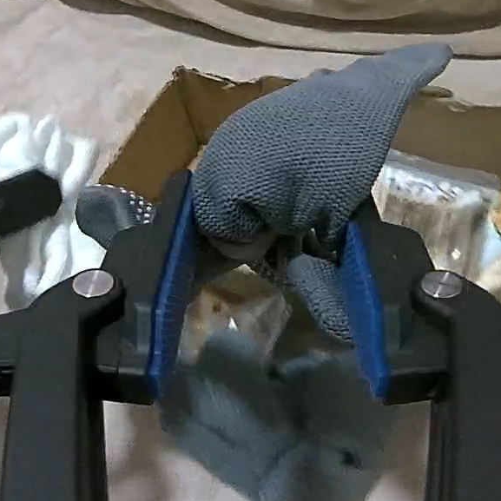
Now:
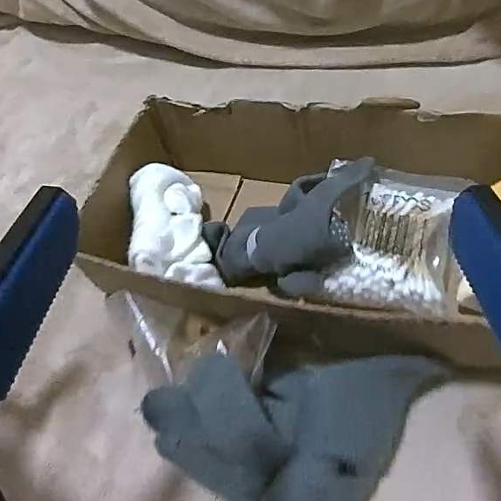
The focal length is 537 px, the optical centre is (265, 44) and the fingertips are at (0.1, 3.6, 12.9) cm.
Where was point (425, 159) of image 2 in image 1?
[453, 149]
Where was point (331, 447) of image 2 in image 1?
[336, 435]
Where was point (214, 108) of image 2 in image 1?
[244, 83]
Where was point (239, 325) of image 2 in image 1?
[253, 305]
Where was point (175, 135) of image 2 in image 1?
[201, 107]
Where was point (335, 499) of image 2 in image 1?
[336, 489]
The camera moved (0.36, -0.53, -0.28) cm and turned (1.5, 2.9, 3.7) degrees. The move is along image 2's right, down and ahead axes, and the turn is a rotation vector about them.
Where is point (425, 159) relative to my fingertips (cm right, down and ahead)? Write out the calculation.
Same point in image 1: (453, 149)
Lens distortion: too large to triangulate
Estimated depth: about 29.9 cm
Right of the camera: about 9.4 cm
Down from the camera: about 6.7 cm
Offset = (right, down, depth) - fingertips = (9.4, 6.7, 29.9) - (0.1, 3.6, 12.9) = (9.3, 3.1, 17.0) cm
Between the fingers? no
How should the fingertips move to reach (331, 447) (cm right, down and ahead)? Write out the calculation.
Same point in image 1: (336, 435)
Lens distortion: too large to triangulate
Estimated depth: about 17.5 cm
Right of the camera: about 2.7 cm
Down from the camera: about 16.7 cm
Offset = (right, down, depth) - fingertips = (2.7, 16.7, 17.5) - (0.1, 3.6, 12.9) = (2.6, 13.1, 4.6) cm
Between the fingers? no
